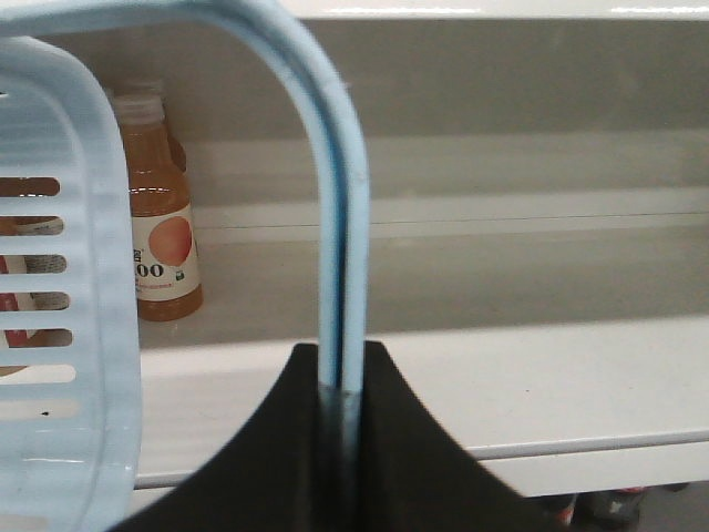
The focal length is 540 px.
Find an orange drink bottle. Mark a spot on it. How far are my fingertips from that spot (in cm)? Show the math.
Where the fingertips would meet: pixel (343, 378), depth ~ 12.0 cm
Orange drink bottle: pixel (154, 216), depth ~ 50.5 cm
Ahead = object depth - fingertip depth = 50.5 - 12.0 = 38.5 cm
Right of the fingertips ~ -17.3 cm
Down from the fingertips ~ -5.4 cm
Distance = sqrt(ahead**2 + right**2 + down**2) = sqrt(38.5**2 + (-17.3)**2 + (-5.4)**2) = 42.6 cm
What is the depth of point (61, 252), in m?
0.235
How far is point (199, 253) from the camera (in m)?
0.637
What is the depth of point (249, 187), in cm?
62.3
